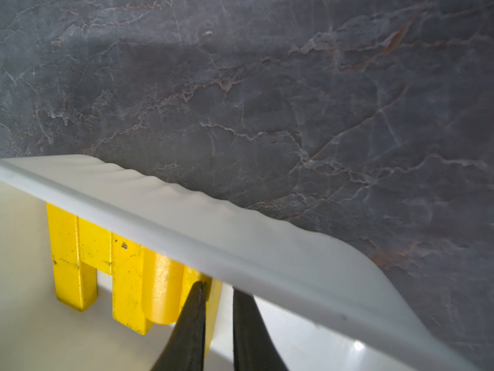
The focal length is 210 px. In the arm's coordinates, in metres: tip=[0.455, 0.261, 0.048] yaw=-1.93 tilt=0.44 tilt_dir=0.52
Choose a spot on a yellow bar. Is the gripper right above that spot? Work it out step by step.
Yellow bar: pixel (74, 275)
Going straight down, the gripper lands at: (237, 259)
Offset right in the picture ≈ -0.122 m
Offset up in the picture ≈ -0.030 m
Picture right, in the arm's axes = (cos(yaw), sin(yaw)) = (cos(-1.93), sin(-1.93)) = (-0.352, -0.936)
Picture up, in the arm's axes = (-sin(yaw), cos(yaw)) = (0.936, -0.352)
Move = offset right · picture right + offset up · picture up = -0.122 · (-0.352, -0.936) + (-0.030) · (0.936, -0.352) = (0.015, 0.125) m
New position = tip + move = (0.455, 0.261) + (0.015, 0.125) = (0.470, 0.386) m
Distance to move = √(0.015² + 0.125²) = 0.126 m
Lined up (within 0.02 m)? 0.126 ≥ 0.02, so no
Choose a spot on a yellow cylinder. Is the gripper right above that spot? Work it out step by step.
Yellow cylinder: pixel (163, 271)
Going straight down, the gripper lands at: (237, 259)
Offset right in the picture ≈ -0.031 m
Offset up in the picture ≈ 0.003 m
Picture right, in the arm's axes = (cos(yaw), sin(yaw)) = (cos(-1.93), sin(-1.93)) = (-0.352, -0.936)
Picture up, in the arm's axes = (-sin(yaw), cos(yaw)) = (0.936, -0.352)
Move = offset right · picture right + offset up · picture up = -0.031 · (-0.352, -0.936) + 0.003 · (0.936, -0.352) = (0.014, 0.028) m
New position = tip + move = (0.455, 0.261) + (0.014, 0.028) = (0.469, 0.289) m
Distance to move = √(0.014² + 0.028²) = 0.031 m
Lined up (within 0.02 m)? 0.031 ≥ 0.02, so no
